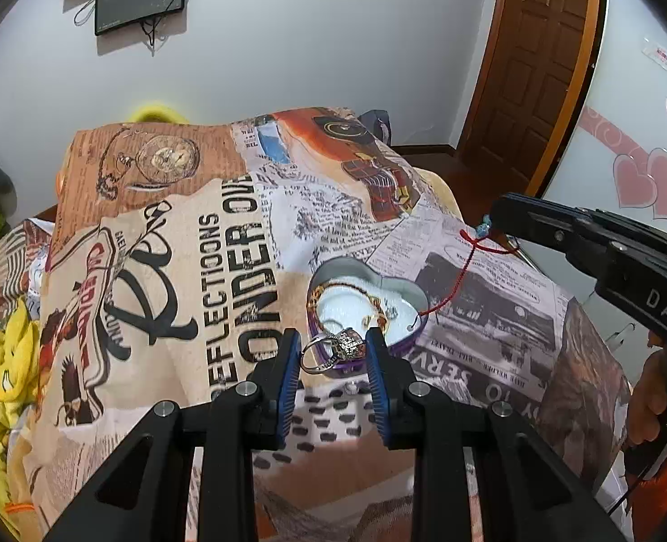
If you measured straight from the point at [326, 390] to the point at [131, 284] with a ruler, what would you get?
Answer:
Best guess: 20.2 cm.
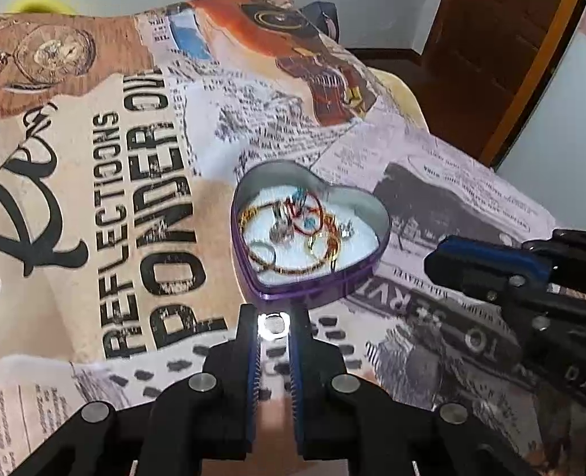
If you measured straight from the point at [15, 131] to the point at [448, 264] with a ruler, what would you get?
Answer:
Best guess: 43.2 cm.
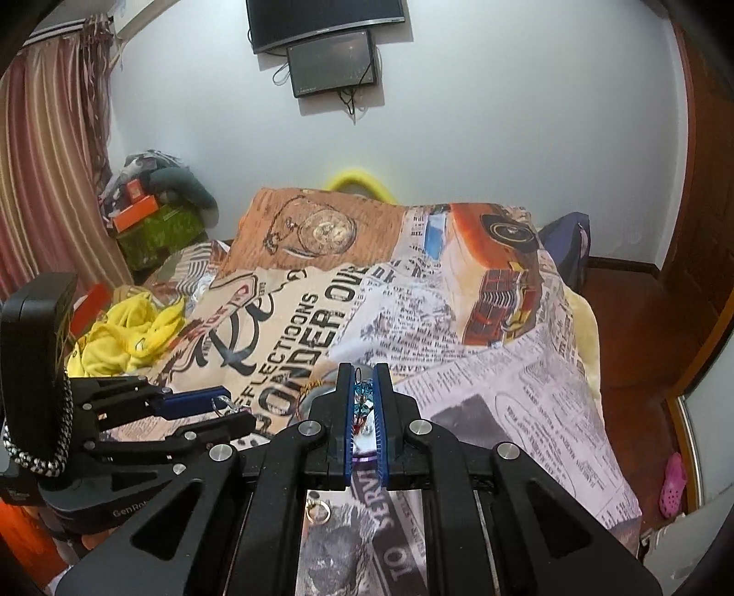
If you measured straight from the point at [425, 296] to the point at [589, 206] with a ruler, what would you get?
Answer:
Best guess: 145.4 cm.
